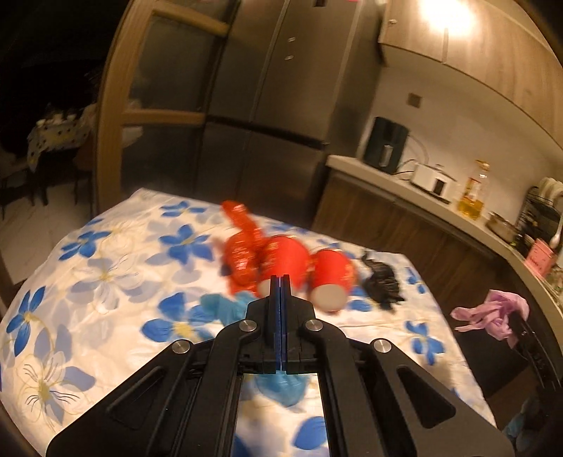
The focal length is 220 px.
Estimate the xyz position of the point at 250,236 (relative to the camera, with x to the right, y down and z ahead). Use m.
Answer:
(-0.044, 0.009, 0.325)

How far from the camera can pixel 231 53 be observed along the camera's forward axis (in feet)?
2.800

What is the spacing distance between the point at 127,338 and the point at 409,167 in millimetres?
1416

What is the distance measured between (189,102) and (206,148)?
32.1 centimetres

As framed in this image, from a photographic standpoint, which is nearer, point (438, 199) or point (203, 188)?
point (438, 199)

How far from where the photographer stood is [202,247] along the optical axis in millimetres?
346

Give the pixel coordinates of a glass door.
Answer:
(148, 105)

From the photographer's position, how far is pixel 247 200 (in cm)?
105.8

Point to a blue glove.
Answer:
(225, 308)

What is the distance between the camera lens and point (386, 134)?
100.9 cm

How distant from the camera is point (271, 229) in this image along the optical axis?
474mm

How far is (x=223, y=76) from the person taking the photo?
3.024 ft

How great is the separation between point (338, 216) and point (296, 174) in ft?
0.916

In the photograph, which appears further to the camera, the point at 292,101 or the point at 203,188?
the point at 203,188

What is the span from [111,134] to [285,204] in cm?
88.7

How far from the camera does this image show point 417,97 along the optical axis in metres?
1.009

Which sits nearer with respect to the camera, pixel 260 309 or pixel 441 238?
pixel 260 309

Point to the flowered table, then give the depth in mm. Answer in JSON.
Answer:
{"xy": [106, 281], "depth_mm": 207}

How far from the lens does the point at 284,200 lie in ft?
3.123

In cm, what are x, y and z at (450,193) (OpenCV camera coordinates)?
(90.8, -19.5, 88.5)
